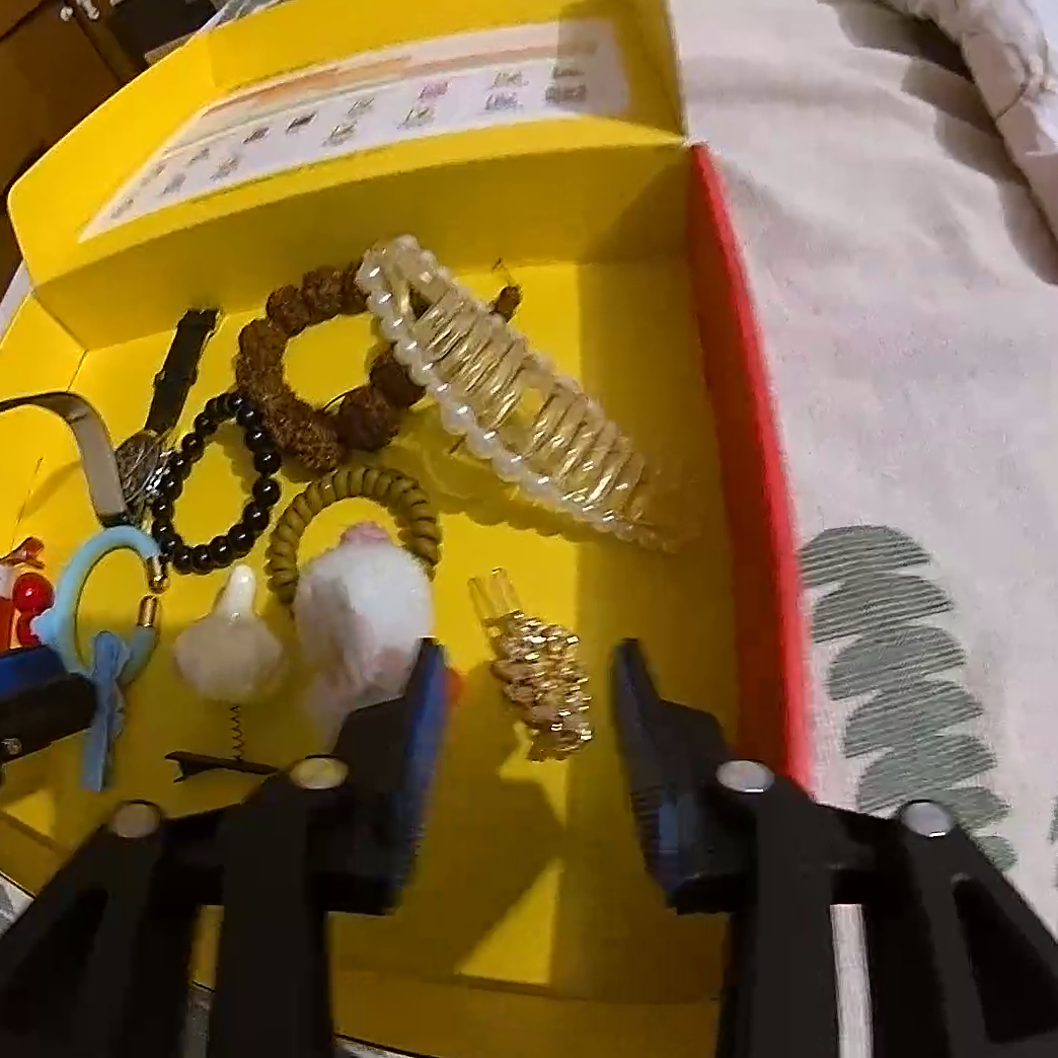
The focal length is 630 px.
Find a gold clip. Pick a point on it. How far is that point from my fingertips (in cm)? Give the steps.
Where the fingertips would meet: at (527, 676), depth ≈ 12.9 cm
Gold clip: at (545, 678), depth ≈ 15.8 cm
Ahead = object depth - fingertip depth = 15.8 - 12.9 = 2.9 cm
Right of the fingertips ≈ 0.5 cm
Down from the fingertips ≈ 0.9 cm
Distance = √(ahead² + right² + down²) = √(2.9² + 0.5² + 0.9²) = 3.1 cm
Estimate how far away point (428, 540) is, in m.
0.18
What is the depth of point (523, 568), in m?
0.18
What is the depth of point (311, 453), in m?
0.19
